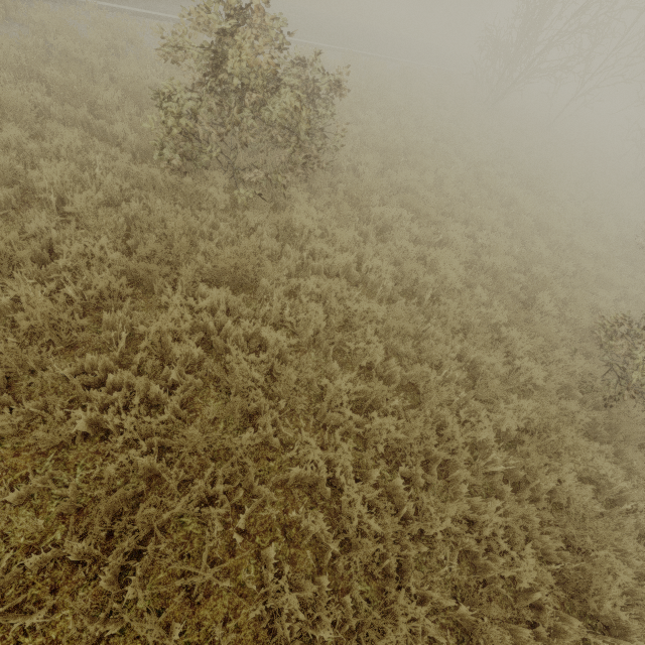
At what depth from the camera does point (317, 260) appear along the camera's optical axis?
5781 mm

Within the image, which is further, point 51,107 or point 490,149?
point 490,149

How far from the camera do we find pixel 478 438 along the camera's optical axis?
14.1ft

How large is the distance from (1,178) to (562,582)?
9.36 meters

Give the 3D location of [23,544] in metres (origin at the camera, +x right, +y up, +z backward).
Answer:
(-2.52, -1.87, -2.71)

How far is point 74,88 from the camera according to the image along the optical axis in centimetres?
632

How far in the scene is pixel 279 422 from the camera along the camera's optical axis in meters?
3.81

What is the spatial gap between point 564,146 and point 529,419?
20107 mm

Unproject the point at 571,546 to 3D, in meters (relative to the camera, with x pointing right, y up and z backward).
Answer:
(3.21, -2.88, -4.15)

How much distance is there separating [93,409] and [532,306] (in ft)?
28.3

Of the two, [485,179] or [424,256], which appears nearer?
[424,256]

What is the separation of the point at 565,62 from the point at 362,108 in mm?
12723

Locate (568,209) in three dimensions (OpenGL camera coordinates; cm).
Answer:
(921, 424, -1205)

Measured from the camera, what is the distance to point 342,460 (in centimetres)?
354

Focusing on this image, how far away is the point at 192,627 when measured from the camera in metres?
2.72

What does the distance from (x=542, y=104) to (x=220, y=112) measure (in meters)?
35.0

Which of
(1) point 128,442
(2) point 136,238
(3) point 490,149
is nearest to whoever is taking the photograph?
(1) point 128,442

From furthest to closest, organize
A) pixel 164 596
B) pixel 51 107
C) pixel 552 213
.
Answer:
pixel 552 213 > pixel 51 107 > pixel 164 596

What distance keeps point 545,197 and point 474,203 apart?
4562mm

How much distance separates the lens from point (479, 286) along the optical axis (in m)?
6.67

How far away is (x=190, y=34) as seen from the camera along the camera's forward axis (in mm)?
5246

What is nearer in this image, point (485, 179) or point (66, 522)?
point (66, 522)

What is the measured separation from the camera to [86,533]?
288 centimetres
